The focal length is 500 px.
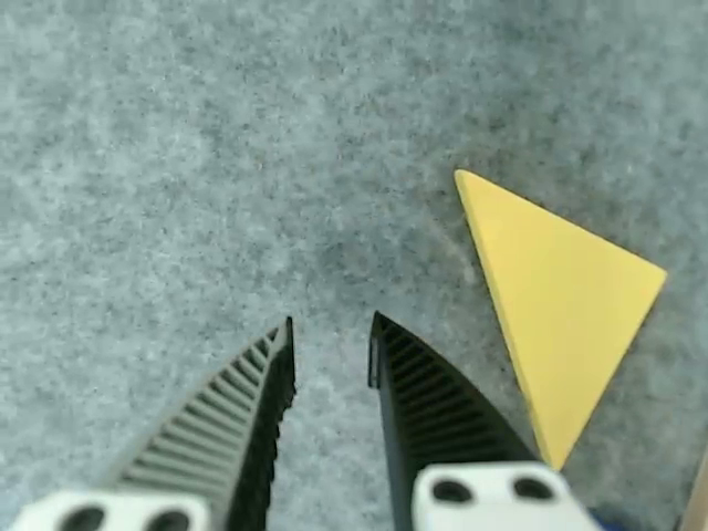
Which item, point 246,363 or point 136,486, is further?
point 246,363

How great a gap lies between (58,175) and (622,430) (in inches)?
7.28

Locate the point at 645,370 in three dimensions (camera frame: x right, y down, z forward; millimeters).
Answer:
(90, 31, 155)

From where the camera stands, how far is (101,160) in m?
0.140

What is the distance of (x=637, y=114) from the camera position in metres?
0.144

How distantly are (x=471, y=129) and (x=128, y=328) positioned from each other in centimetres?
11.3

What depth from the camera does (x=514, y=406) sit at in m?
0.153

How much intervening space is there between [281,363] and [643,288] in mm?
104

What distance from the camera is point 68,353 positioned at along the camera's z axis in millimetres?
146

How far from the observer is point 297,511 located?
0.514 feet

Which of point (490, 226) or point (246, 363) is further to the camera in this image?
point (490, 226)

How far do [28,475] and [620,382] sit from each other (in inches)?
7.28

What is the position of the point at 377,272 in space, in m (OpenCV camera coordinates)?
(0.007, 0.001, 0.146)

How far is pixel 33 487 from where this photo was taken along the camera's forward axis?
154 millimetres

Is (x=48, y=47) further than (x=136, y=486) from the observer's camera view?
Yes

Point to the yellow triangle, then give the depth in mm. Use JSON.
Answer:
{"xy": [558, 298], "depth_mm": 143}

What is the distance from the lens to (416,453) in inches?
3.35

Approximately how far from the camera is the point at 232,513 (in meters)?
0.074
